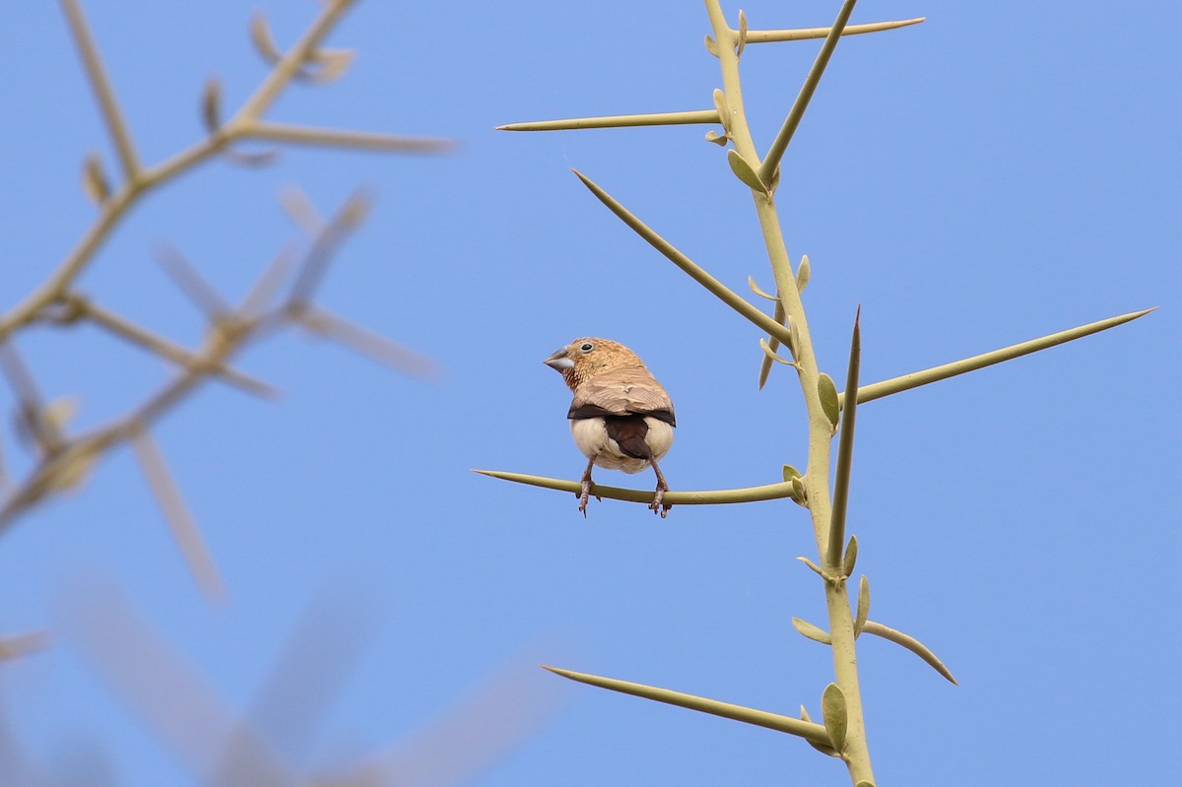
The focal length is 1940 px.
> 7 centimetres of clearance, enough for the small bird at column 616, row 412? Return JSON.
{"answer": true}
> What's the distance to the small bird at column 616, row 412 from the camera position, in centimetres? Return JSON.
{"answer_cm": 73.1}
